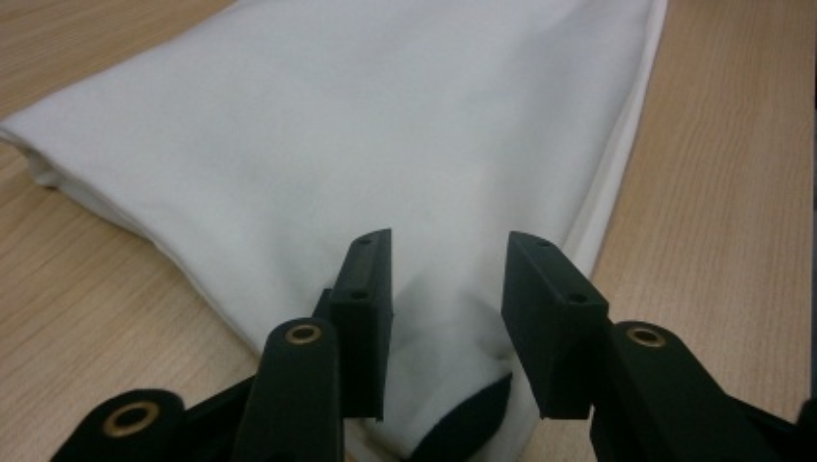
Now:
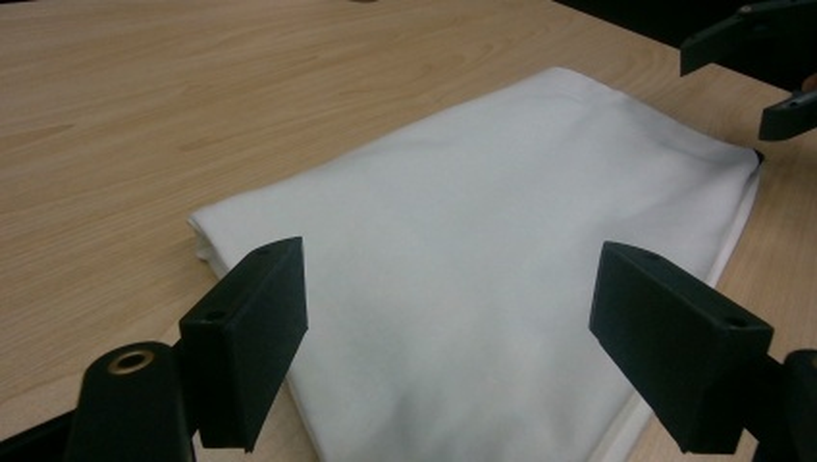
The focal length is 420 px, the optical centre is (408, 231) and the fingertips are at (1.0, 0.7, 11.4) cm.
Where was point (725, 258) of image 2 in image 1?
[654, 43]
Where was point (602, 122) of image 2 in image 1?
out of view
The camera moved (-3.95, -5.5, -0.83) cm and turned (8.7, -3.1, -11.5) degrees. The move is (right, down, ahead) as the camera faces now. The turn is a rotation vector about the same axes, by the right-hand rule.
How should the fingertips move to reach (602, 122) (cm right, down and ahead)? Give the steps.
In image 1: out of view, so can't triangulate
Depth by eye ≈ 29.8 cm
Right of the camera = (x - centre x) * depth / focal length = (602 - 408) * 29.8 / 420 = 13.8 cm
Down from the camera = (y - centre y) * depth / focal length = (122 - 231) * 29.8 / 420 = -7.7 cm
Offset = (right, down, depth) - fingertips = (13.8, -7.7, 29.8) - (1.0, 0.7, 11.4) = (12.8, -8.4, 18.4) cm
Between the fingers? no
